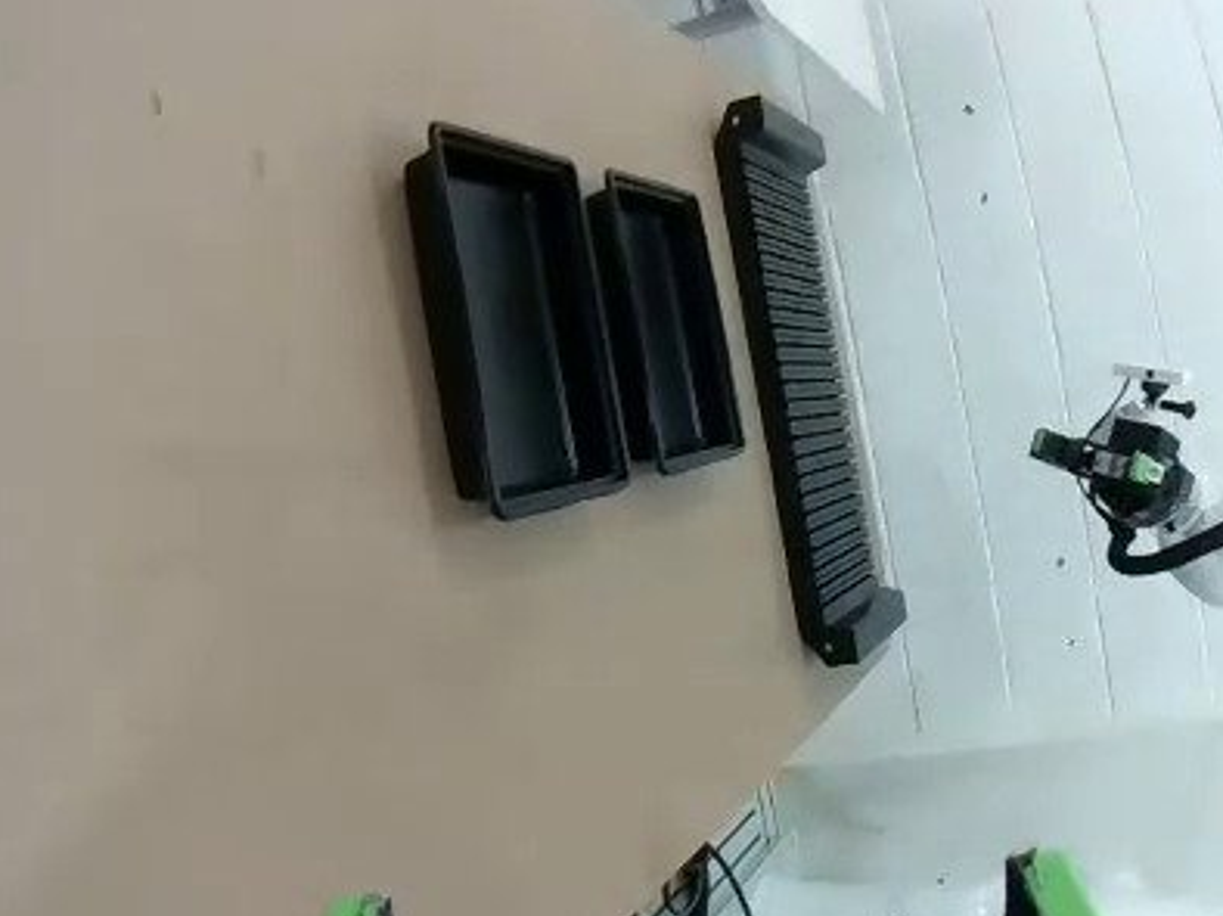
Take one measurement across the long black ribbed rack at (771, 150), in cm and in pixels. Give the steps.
Actual span ≈ 47.2 cm
Edge pixels: (758, 96), (859, 659)
Span in pixels = √((859 - 758)² + (659 - 96)²) = 572 px
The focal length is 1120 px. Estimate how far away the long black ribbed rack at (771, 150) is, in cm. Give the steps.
Distance from the camera = focal length · actual span / span in pixels = 1120 · 47.2 / 572 = 92.4 cm
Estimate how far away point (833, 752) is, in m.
2.25
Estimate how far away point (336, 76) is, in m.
0.46
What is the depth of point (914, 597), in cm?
214.3
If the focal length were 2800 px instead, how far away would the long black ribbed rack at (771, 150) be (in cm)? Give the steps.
Distance from the camera = focal length · actual span / span in pixels = 2800 · 47.2 / 572 = 231.0 cm
